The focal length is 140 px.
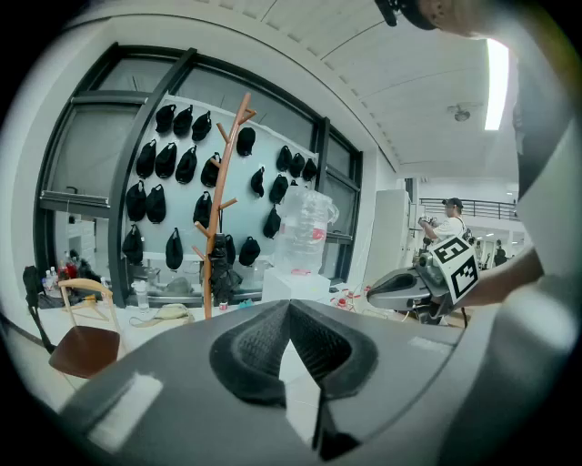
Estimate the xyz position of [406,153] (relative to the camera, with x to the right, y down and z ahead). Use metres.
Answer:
(2.371, -1.616, 2.091)

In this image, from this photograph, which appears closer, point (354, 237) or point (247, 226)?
point (247, 226)

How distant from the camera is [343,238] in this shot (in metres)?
1.929

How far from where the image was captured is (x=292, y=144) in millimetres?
1309

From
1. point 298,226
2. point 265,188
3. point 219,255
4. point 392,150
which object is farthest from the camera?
point 392,150

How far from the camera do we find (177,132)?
0.700 m

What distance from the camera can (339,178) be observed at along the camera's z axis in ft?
5.570

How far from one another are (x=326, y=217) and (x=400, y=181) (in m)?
3.757

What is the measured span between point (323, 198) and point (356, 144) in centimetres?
197.0

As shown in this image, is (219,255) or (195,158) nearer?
(219,255)

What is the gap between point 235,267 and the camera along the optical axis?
1152mm

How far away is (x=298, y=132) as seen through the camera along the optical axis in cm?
144.2

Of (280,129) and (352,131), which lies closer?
(280,129)

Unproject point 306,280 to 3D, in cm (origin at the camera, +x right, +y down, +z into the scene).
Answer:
(8.1, 25.6, 69.3)

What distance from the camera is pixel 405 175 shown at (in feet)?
8.283

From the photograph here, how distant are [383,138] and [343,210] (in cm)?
157.6

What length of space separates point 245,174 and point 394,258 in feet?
6.489

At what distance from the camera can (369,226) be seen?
1.868 meters

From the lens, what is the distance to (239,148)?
3.281 feet

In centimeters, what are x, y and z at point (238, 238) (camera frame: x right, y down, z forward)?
(-44.3, 5.1, 111.1)

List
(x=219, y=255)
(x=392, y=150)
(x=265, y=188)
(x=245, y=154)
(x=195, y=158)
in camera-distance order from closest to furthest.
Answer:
(x=219, y=255) < (x=195, y=158) < (x=245, y=154) < (x=265, y=188) < (x=392, y=150)

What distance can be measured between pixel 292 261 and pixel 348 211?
1.630 metres

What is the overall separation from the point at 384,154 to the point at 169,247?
3.270 m
